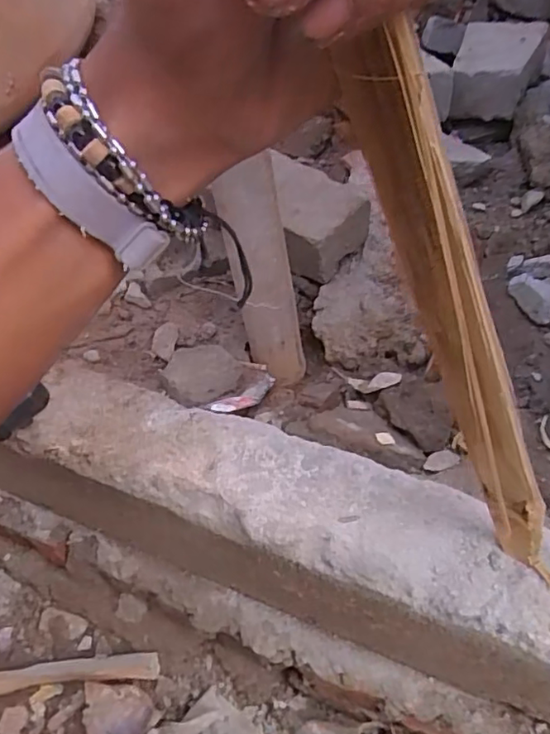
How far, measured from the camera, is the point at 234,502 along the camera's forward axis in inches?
14.31

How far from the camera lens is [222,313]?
702 mm

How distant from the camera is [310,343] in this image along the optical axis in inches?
27.45

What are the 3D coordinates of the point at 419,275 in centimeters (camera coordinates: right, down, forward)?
(5.4, -3.4, 21.6)

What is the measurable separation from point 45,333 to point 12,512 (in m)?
0.428

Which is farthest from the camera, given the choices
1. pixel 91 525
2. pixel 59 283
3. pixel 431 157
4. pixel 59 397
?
pixel 91 525

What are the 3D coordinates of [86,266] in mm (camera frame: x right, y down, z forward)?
(-63, -34, 195)

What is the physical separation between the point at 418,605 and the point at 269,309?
343 millimetres

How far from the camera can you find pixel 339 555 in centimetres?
34.2

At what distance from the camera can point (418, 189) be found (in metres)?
0.187

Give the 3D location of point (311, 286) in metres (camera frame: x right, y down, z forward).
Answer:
(0.044, -0.096, 0.696)

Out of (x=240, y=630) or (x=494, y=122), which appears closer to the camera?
(x=240, y=630)

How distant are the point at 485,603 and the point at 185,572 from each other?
0.275m

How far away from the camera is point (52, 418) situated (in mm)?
413

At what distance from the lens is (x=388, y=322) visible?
647mm

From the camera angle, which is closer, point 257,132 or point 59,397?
point 257,132

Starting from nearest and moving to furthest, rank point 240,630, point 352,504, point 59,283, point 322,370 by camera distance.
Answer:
point 59,283 < point 352,504 < point 240,630 < point 322,370

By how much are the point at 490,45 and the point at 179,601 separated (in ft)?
2.922

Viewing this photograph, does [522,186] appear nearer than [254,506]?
No

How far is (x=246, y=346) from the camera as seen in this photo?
0.671 metres

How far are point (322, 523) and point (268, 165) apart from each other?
31.1 cm

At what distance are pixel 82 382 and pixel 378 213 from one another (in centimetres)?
44.6

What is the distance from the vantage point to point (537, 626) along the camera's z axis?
30.6 centimetres
